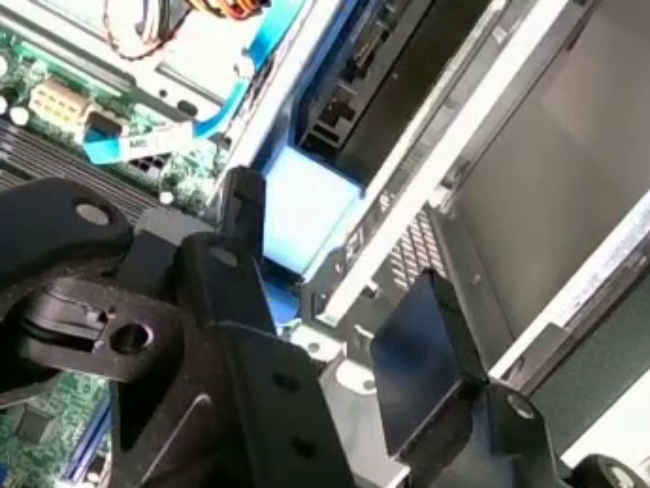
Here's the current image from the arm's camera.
<question>how far behind pixel (260,434), depth-wise, is pixel (475,300)?
[a] 78.5 cm
[b] 165.1 cm
[c] 17.8 cm
[d] 37.4 cm</question>
<answer>[c] 17.8 cm</answer>
<question>Is the separation between pixel (48,445) and the camera under 20 cm?
[a] No
[b] Yes</question>
<answer>[a] No</answer>
<question>Of pixel (134,21) and pixel (605,225), which one is farther from the camera?
[a] pixel (134,21)
[b] pixel (605,225)</question>
<answer>[a] pixel (134,21)</answer>
<question>Please report the distance between the lens and pixel (481,366).
[a] 3.0 cm
[b] 12.9 cm
[c] 6.3 cm</question>
<answer>[b] 12.9 cm</answer>
<question>Could you tell me how far apart pixel (48,445) and pixel (481,161) really are?
[a] 26.4 cm
[b] 56.3 cm</question>
<answer>[a] 26.4 cm</answer>
<question>Depth reading at pixel (481,161)?
[a] 62.8 cm
[b] 120.5 cm
[c] 32.7 cm</question>
<answer>[c] 32.7 cm</answer>
<question>How far do you reckon pixel (134,21) is from pixel (481,366)?
[a] 31.4 cm
[b] 62.4 cm
[c] 22.3 cm
[d] 44.3 cm</question>
<answer>[c] 22.3 cm</answer>
